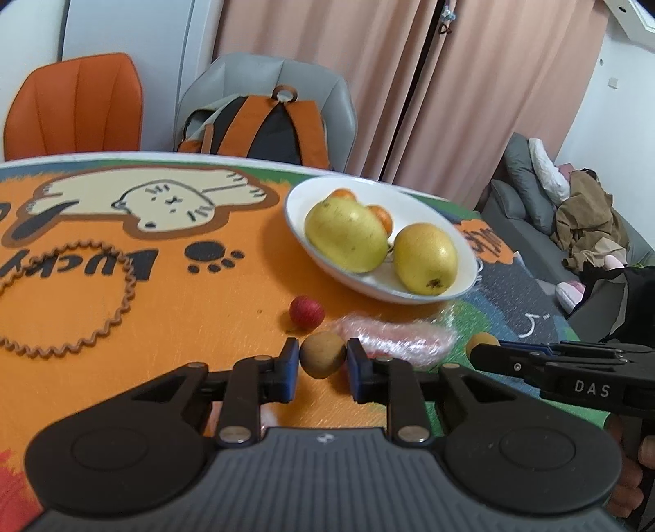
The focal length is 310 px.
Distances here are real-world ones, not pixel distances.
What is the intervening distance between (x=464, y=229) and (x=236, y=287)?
376mm

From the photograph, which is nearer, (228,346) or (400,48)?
(228,346)

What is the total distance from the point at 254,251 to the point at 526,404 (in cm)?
25.3

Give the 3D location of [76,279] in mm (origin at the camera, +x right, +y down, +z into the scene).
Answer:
(-207, 6, 192)

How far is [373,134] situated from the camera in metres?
1.477

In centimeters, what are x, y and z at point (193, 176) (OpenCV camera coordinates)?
(-17.2, -12.6, 36.1)

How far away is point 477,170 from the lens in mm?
1771

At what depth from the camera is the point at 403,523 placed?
0.036 m

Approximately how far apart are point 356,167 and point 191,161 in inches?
52.43

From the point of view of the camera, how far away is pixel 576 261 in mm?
1334

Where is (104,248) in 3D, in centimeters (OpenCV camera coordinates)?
(-19.8, -2.2, 22.3)

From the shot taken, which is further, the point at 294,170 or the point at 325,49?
the point at 325,49

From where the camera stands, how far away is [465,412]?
65mm

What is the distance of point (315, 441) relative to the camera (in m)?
0.058

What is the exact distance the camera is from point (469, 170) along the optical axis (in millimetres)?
1750

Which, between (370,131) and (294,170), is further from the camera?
(370,131)

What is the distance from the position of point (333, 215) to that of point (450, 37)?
5.269 ft

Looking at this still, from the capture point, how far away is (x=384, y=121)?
144.0 cm

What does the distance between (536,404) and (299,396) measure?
0.149m

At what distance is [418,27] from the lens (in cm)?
108.4

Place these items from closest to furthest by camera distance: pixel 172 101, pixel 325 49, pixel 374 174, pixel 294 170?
pixel 294 170
pixel 172 101
pixel 325 49
pixel 374 174

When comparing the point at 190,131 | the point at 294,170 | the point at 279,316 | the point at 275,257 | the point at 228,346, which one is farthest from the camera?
the point at 190,131

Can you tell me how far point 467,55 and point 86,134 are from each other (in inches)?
69.69
